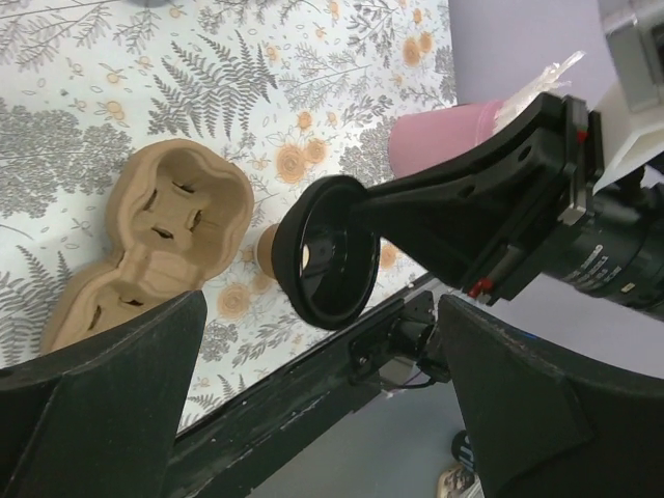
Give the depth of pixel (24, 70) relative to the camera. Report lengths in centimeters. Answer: 30.8 centimeters.
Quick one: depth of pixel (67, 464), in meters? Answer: 0.071 meters.
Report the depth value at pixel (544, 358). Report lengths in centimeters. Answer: 8.5 centimeters.
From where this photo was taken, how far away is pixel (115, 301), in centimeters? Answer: 33.7 centimeters.
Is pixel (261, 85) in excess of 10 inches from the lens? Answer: Yes.
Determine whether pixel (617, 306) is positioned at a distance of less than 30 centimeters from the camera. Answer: No.
